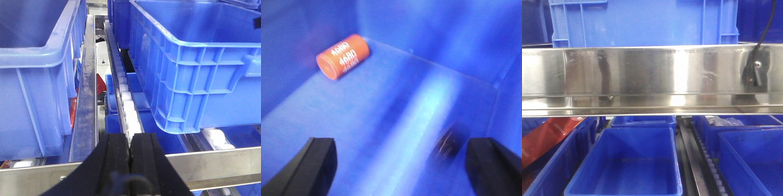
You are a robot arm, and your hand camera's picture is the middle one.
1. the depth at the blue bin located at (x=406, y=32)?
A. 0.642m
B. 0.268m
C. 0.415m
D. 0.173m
C
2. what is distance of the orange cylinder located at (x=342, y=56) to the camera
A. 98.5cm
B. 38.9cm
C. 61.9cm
B
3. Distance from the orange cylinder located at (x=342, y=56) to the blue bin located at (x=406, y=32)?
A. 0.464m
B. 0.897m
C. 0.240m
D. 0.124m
D
